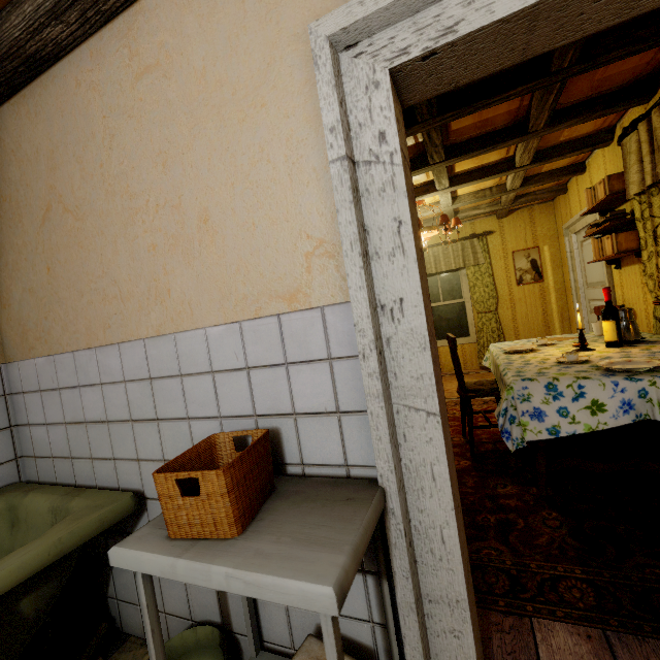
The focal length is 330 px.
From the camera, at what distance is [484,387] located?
3006 mm

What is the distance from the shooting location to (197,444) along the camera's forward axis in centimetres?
110

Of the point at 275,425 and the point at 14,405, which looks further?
the point at 14,405

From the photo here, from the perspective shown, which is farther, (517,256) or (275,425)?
(517,256)

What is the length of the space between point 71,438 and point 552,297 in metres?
6.83

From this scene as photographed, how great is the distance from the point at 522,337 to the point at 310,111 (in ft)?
20.5

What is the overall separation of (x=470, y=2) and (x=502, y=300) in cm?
602

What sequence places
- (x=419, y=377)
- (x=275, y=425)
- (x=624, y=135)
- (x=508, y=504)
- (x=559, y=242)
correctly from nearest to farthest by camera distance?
(x=419, y=377) → (x=275, y=425) → (x=508, y=504) → (x=624, y=135) → (x=559, y=242)

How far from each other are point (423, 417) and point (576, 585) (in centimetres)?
138

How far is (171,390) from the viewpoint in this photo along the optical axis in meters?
1.43

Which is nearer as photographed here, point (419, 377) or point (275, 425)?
point (419, 377)

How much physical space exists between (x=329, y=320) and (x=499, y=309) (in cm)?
601

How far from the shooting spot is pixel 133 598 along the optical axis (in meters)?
1.64

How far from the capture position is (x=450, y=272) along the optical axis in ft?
21.6

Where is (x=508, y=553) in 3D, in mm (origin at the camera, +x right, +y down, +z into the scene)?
(978, 1221, 1805)

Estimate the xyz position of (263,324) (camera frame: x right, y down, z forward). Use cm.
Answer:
(-25, -2, 122)

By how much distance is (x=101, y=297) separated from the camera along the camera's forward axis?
5.10 feet

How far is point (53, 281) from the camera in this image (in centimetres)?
169

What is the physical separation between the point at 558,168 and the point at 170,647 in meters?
5.75

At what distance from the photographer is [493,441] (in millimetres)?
3223

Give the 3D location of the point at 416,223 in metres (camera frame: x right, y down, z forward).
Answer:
(0.29, -0.36, 1.10)

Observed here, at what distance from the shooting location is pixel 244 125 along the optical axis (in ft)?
3.88

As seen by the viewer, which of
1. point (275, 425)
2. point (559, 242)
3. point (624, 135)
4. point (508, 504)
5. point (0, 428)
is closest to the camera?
point (275, 425)
